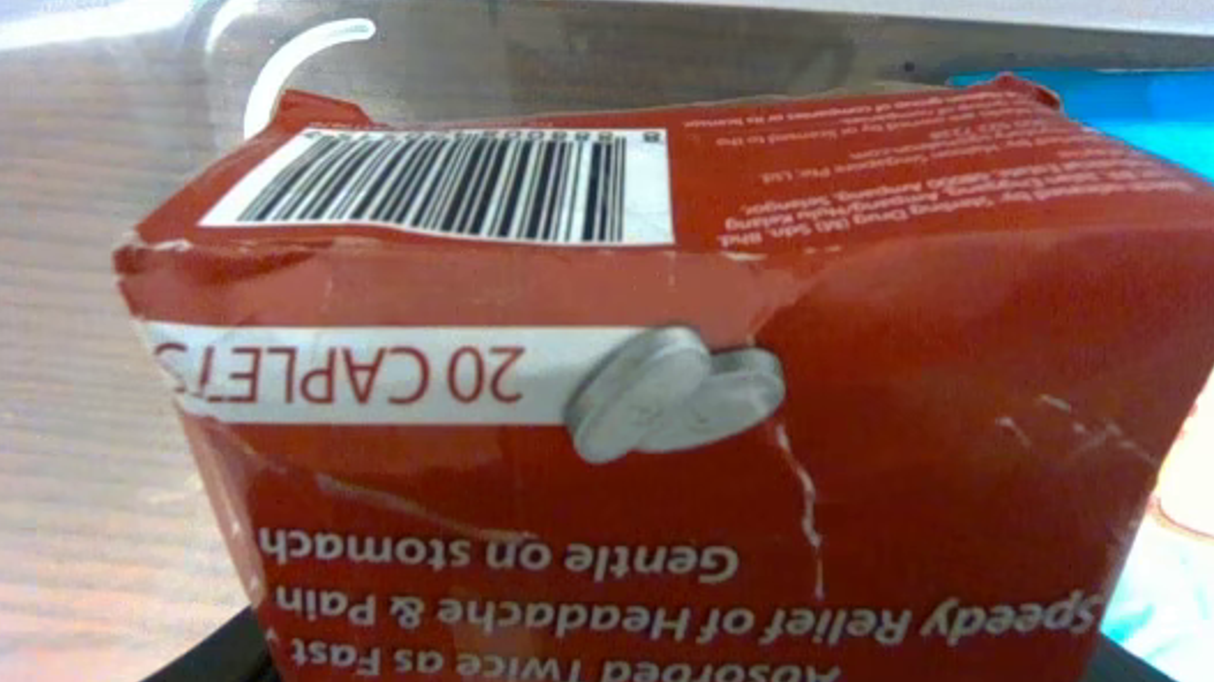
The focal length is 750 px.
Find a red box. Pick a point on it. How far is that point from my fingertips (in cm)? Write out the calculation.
Where the fingertips would meet: at (625, 545), depth ≈ 9.5 cm
Red box: at (973, 275), depth ≈ 4.9 cm
Forward = object depth - fingertip depth = 4.9 - 9.5 = -4.6 cm
Right of the fingertips ≈ 2.3 cm
Down from the fingertips ≈ -3.4 cm
Total distance = sqrt(forward^2 + right^2 + down^2) = sqrt((-4.6)^2 + 2.3^2 + (-3.4)^2) = 6.2 cm
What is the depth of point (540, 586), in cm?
5.5
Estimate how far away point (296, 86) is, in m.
0.122
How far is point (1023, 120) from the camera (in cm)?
6.7
